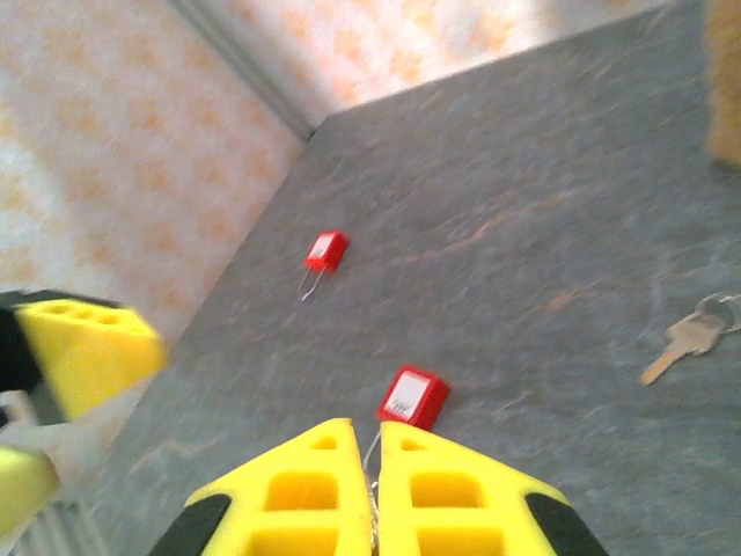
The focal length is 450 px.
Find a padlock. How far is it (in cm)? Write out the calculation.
Position in the image: (412, 396)
Edges: (389, 388), (439, 413)
Apparent span = √((439 − 389)² + (413 − 388)²) = 56 px
Real span ≈ 4.1 cm
Depth = focal length × real span ÷ apparent span = 450 × 4.1 ÷ 56 = 32.9 cm
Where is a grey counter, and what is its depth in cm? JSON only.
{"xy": [520, 209], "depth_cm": 40.0}
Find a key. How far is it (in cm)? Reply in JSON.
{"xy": [692, 336], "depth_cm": 25.6}
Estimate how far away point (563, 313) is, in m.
0.317
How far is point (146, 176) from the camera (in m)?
0.702
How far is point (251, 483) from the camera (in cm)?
6.7
